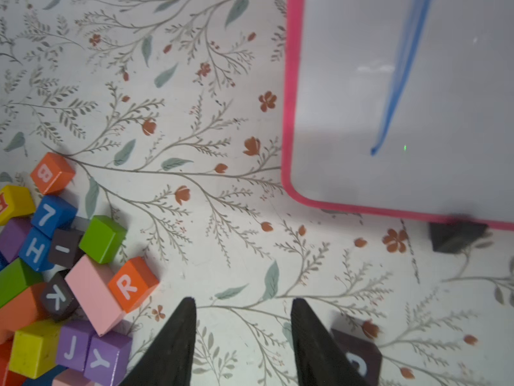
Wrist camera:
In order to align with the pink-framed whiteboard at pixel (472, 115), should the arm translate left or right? Right, as far as I can tell.
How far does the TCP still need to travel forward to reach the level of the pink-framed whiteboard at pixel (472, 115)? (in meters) Estimated 0.032 m.
